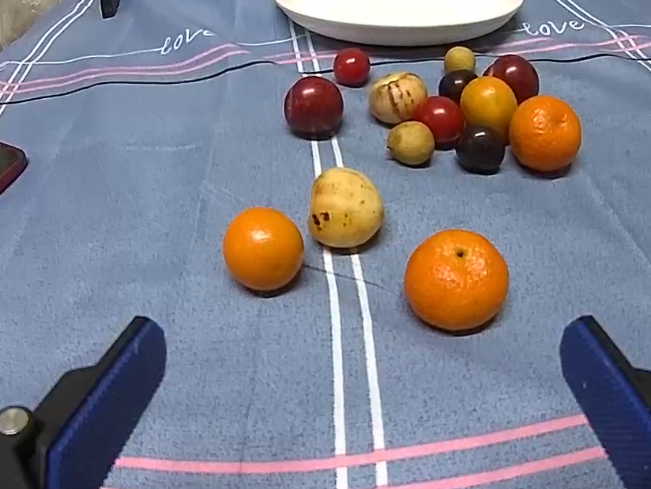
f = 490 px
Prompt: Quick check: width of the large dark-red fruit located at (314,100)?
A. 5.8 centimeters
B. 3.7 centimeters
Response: B

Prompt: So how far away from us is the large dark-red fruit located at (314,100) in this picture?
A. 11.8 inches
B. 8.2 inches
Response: A

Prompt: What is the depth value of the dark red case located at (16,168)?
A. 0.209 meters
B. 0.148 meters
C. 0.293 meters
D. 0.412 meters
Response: C

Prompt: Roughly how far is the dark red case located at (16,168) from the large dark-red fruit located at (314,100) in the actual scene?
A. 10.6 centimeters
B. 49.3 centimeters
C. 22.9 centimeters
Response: C

